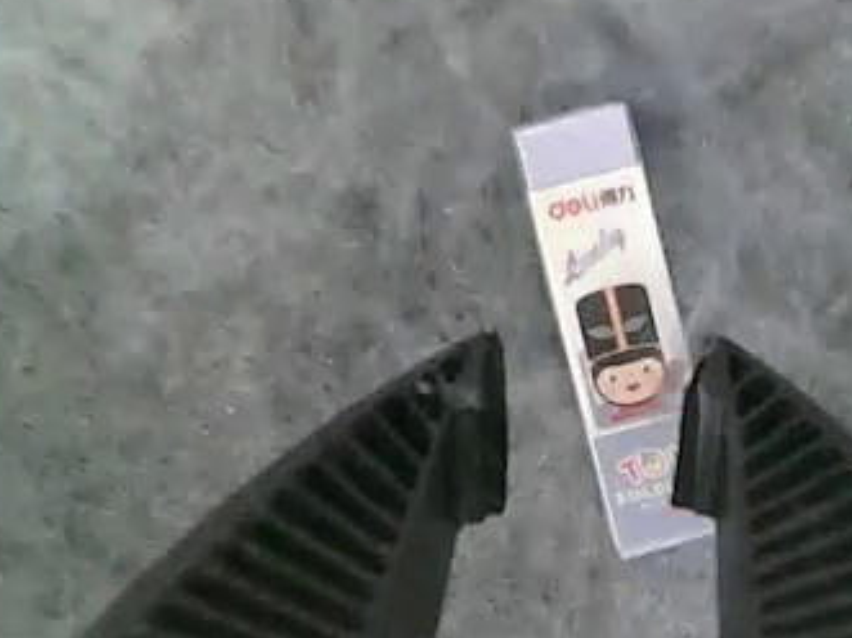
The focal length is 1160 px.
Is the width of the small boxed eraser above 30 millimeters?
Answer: no
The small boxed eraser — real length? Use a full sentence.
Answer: In the real world, the longest dimension of the small boxed eraser is about 64 millimeters.
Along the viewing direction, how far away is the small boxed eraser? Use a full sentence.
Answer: The estimated depth of the small boxed eraser from the camera is 161 millimeters.
